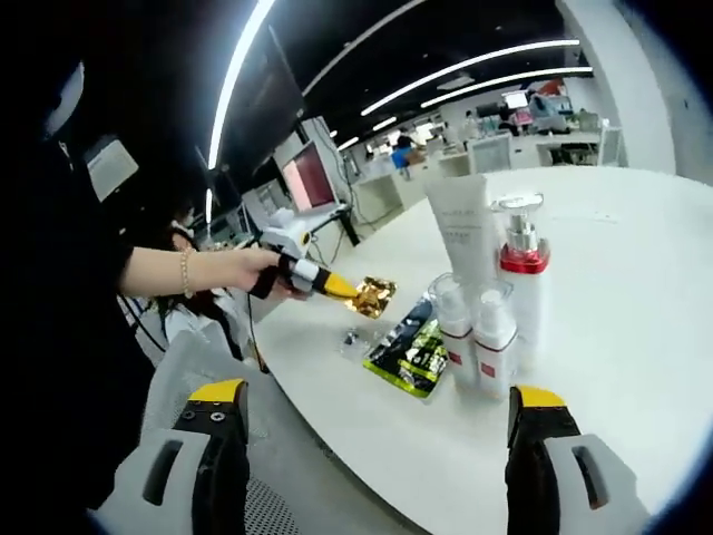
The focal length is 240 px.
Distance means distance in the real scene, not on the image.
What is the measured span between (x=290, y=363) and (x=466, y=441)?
0.31 meters

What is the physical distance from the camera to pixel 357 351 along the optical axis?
1.096 feet

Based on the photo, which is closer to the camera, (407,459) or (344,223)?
(407,459)

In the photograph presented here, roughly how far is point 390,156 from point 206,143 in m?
2.83

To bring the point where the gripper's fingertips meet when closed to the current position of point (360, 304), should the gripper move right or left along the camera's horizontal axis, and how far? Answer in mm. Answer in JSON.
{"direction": "left", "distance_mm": 27}

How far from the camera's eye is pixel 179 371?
20.0 cm

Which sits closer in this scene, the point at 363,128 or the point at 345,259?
the point at 345,259

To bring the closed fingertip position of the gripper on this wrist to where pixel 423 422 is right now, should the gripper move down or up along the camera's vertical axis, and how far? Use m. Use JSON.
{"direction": "down", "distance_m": 0.089}

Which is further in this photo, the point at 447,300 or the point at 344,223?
the point at 344,223

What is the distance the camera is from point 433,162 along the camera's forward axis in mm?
2423

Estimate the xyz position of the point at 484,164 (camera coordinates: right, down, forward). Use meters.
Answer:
(0.891, -0.896, 1.551)

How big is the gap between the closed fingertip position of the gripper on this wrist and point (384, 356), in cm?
18.0

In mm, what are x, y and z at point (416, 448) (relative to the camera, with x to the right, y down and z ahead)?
(42, 160, 176)

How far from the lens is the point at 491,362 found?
15.6 centimetres

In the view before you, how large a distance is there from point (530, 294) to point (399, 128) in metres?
5.49

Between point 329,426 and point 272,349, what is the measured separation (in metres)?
0.25

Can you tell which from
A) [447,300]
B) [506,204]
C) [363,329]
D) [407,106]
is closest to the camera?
[506,204]

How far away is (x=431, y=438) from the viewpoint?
179mm

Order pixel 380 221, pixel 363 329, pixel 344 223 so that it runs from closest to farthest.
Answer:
1. pixel 363 329
2. pixel 344 223
3. pixel 380 221

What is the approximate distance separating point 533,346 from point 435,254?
1.127ft

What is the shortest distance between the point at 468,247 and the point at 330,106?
5.07m

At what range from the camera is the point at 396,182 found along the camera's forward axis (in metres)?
2.98

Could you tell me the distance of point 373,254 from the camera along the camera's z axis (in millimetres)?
642

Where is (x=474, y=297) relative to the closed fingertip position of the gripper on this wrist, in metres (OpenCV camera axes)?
(0.061, -0.042, 0.026)

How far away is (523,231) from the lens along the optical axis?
0.14m

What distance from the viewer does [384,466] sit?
0.554 ft

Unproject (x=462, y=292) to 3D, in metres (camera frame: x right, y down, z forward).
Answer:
(0.067, 0.011, 0.163)
